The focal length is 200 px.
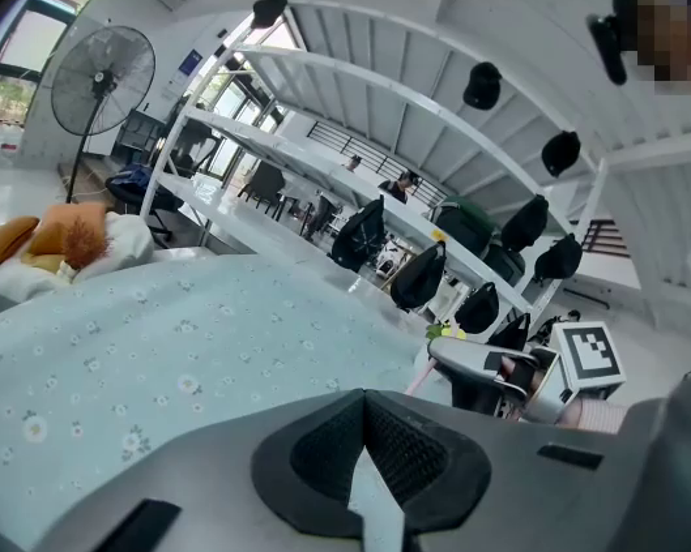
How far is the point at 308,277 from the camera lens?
70.0 centimetres

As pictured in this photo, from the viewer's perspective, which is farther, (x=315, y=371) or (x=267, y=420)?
(x=315, y=371)

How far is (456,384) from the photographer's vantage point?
0.186 metres

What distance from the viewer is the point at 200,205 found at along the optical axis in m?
0.762

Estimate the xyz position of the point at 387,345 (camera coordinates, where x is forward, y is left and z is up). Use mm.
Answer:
(499, -112, -185)

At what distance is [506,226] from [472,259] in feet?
0.629

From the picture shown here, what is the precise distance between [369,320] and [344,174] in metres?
0.511

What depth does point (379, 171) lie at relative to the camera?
17.900ft

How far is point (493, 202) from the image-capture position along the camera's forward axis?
3.048 ft

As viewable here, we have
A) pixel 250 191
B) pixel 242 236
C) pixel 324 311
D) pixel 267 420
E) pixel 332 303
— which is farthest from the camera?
pixel 250 191

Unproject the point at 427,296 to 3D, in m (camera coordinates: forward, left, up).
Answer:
(0.641, -0.283, -0.069)

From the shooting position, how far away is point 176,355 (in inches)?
6.72

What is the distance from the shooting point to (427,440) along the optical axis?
5.5 centimetres

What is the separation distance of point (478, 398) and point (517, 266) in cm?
98.3

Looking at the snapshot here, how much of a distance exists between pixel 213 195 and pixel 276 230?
44.0 centimetres

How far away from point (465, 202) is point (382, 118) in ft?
1.974

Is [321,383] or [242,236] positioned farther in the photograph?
[242,236]

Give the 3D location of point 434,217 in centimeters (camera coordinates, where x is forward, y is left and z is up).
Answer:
(78.7, -37.5, 25.8)

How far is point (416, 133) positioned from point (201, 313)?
1103 millimetres

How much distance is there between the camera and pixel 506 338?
642 mm

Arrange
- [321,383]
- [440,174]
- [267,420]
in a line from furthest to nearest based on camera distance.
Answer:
[440,174]
[321,383]
[267,420]

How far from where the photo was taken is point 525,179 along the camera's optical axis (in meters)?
0.572

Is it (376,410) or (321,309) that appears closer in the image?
(376,410)
